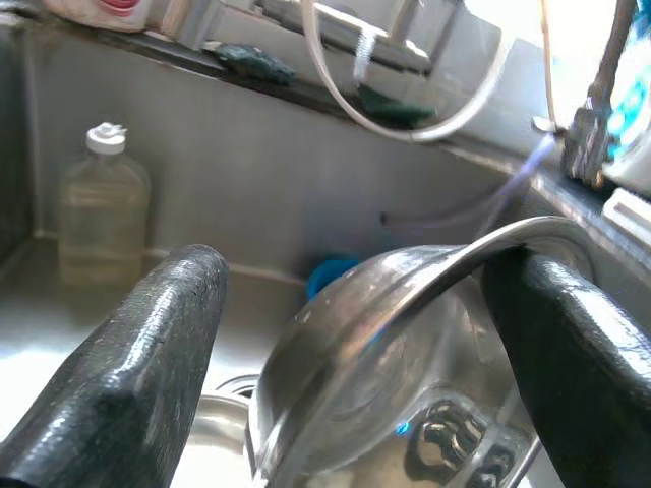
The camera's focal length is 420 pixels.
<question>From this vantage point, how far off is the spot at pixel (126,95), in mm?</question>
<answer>The camera is 371mm from the spot at pixel (126,95).</answer>
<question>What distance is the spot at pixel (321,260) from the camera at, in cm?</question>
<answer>It's about 50.4cm away.</answer>
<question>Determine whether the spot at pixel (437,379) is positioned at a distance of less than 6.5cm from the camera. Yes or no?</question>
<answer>no</answer>
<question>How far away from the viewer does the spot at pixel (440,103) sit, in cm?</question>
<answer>44.3cm or so.</answer>
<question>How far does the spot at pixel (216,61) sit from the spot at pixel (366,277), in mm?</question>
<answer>About 360mm.</answer>
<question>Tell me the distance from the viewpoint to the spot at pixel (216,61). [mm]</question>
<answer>Its depth is about 379mm.</answer>
